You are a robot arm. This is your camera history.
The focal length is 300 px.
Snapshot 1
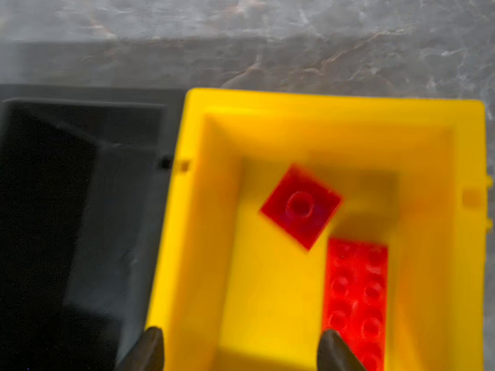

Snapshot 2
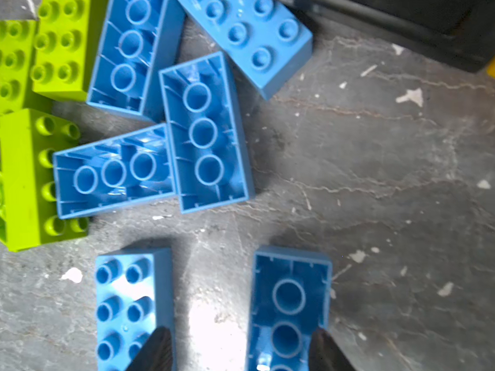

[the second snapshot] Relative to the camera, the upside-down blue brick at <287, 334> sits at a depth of 0.118 m.
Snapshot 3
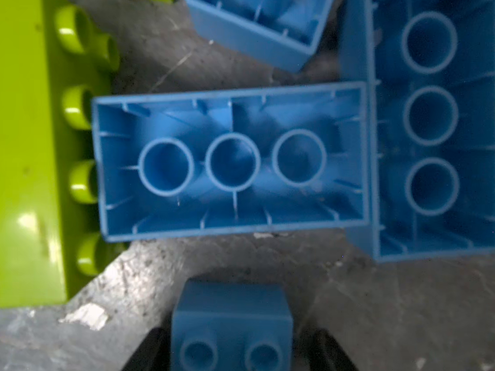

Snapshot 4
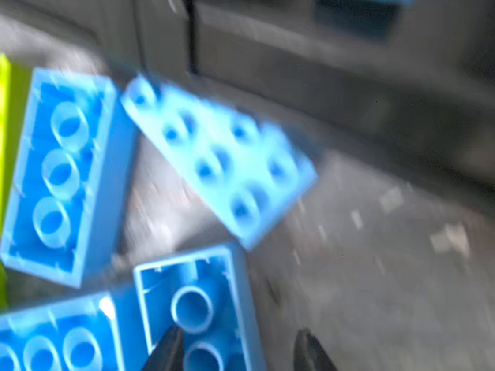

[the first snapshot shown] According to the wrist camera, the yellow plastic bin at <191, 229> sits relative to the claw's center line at 0.009 m up.
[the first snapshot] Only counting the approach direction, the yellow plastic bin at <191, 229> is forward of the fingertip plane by 0.044 m.
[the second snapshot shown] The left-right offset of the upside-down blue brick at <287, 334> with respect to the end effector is 0.020 m right.
